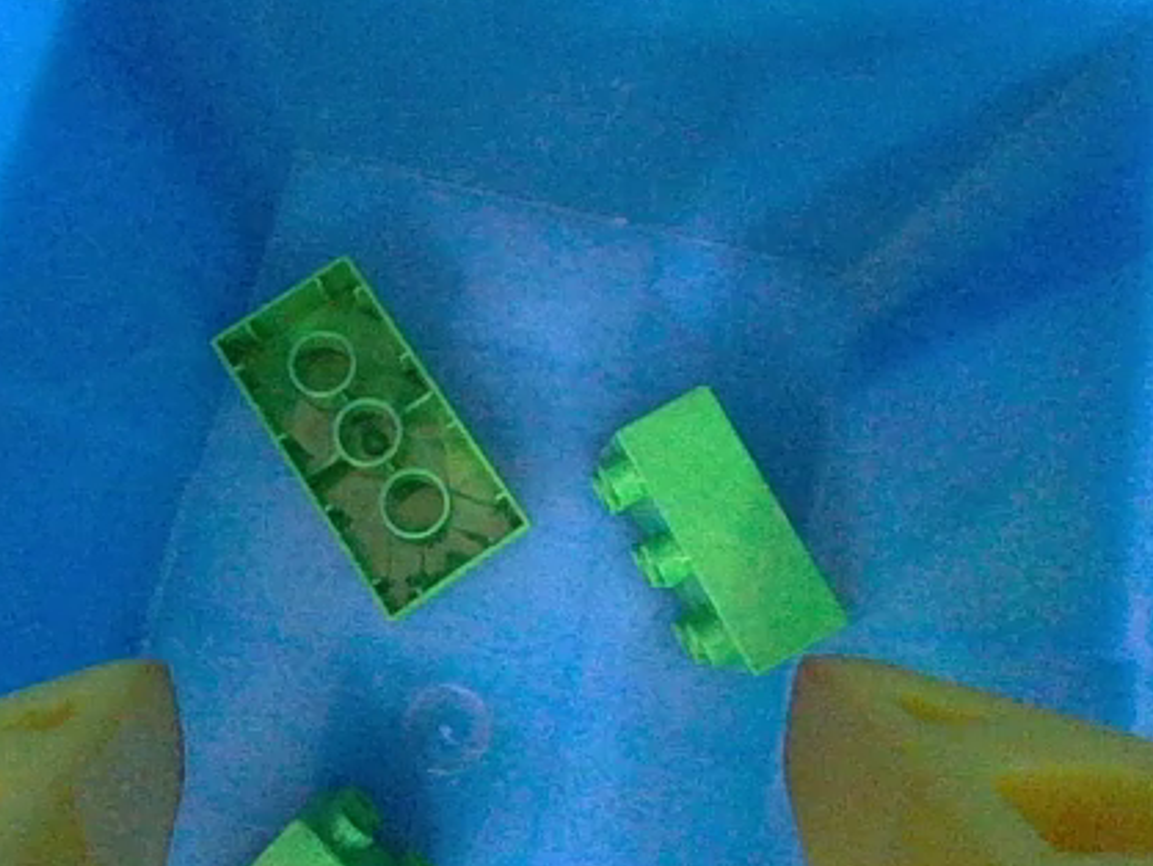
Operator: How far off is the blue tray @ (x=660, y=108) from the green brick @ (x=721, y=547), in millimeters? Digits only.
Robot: 76
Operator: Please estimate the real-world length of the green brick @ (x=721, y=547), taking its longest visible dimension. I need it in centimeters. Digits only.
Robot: 4.7
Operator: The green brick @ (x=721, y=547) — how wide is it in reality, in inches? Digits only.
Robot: 1.0
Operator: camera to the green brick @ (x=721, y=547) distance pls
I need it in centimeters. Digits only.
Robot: 18.6
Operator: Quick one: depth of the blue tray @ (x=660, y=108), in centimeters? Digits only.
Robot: 18.2
